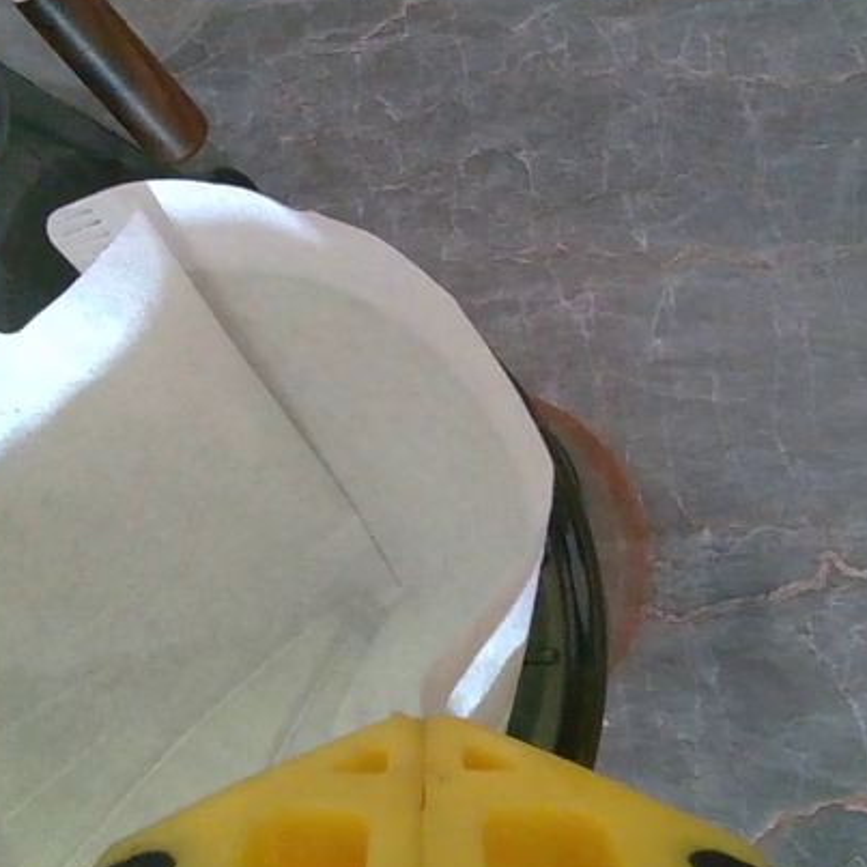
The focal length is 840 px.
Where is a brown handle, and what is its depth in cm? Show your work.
Position in the image: (106, 52)
Edges: (92, 91), (144, 45)
Span in the image = sqrt((144 - 92)^2 + (91 - 45)^2) = 69 px
Actual span ≈ 2.0 cm
Depth = focal length * actual span / span in the image = 840 * 2.0 / 69 = 24.3 cm
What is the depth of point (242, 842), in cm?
6.6
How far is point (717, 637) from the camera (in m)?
0.246
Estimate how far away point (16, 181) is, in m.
0.224
